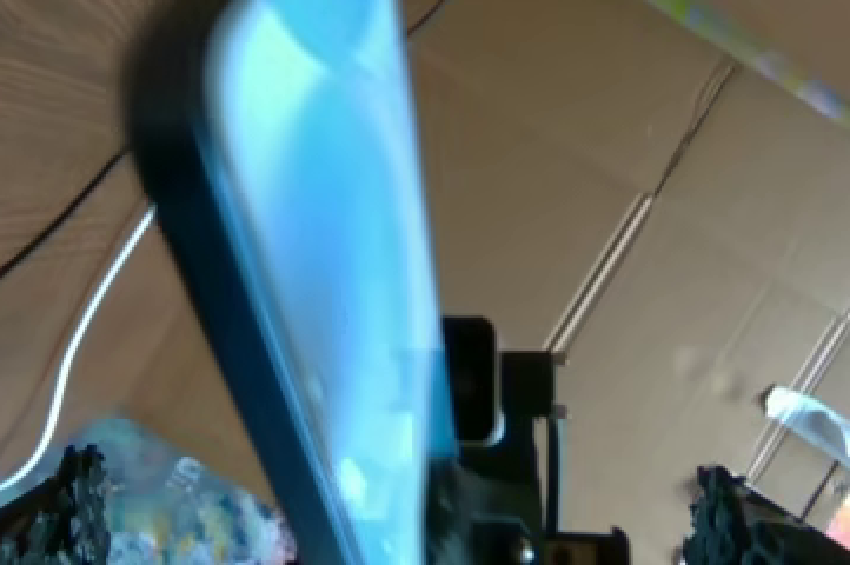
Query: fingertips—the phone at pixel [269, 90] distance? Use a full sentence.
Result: The distance separating the phone at pixel [269, 90] from the fingertips is 0.055 m.
